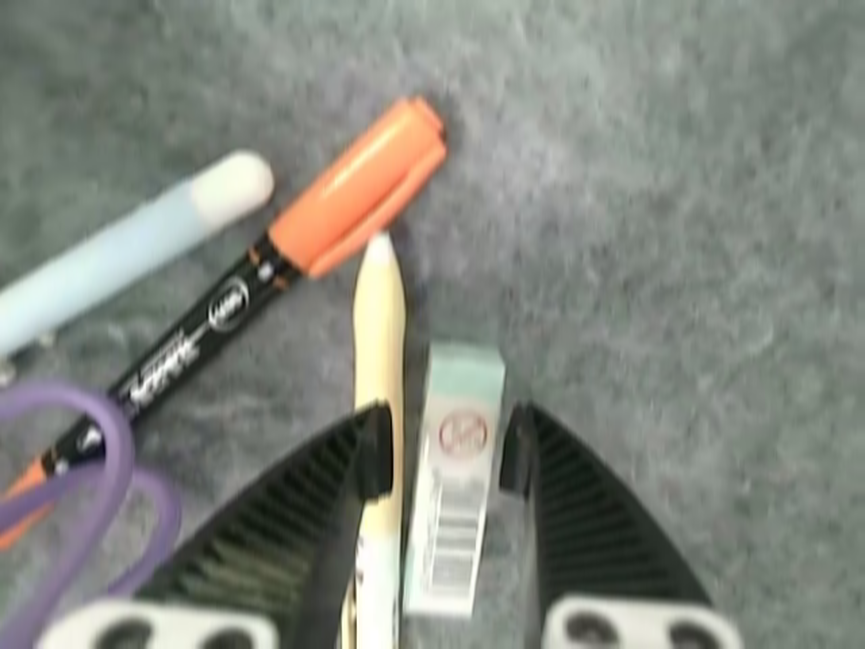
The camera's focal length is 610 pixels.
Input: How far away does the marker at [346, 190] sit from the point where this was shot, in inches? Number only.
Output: 4.7
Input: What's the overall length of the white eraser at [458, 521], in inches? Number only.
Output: 2.3
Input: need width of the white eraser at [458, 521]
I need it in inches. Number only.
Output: 0.6
